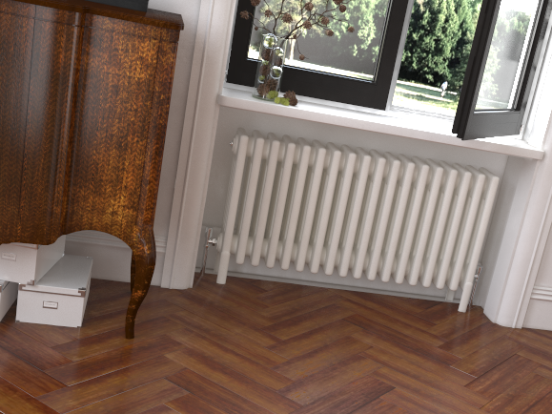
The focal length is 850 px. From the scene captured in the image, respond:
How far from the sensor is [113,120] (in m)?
3.06

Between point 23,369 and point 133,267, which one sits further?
point 133,267

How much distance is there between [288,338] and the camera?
11.7 feet

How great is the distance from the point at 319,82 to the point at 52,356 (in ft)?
5.83

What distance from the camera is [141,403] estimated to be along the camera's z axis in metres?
2.84

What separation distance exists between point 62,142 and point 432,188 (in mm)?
1842

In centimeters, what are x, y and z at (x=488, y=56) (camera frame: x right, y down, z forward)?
(91, -64, 361)

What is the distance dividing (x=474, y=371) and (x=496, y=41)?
142 cm

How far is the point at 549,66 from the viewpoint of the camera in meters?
4.00

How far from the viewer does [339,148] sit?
13.9 ft

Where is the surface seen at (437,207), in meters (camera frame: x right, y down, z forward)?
(0.81, 0.00, 4.19)

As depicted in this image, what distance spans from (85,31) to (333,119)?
1.22m

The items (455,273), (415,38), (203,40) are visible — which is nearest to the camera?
(203,40)

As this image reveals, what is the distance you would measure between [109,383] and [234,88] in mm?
1613

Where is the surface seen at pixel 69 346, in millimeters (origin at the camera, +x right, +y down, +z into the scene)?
(-759, 516, 3158)

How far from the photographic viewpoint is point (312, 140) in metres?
4.22

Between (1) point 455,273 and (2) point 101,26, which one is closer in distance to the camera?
(2) point 101,26

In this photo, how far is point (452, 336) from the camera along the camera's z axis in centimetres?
392

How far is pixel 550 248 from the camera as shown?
13.5 feet

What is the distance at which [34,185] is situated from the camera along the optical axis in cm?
303

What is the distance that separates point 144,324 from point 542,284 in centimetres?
201

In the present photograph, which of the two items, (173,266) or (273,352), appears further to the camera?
(173,266)

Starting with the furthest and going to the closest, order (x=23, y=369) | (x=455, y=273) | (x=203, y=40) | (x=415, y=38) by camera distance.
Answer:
(x=415, y=38), (x=455, y=273), (x=203, y=40), (x=23, y=369)
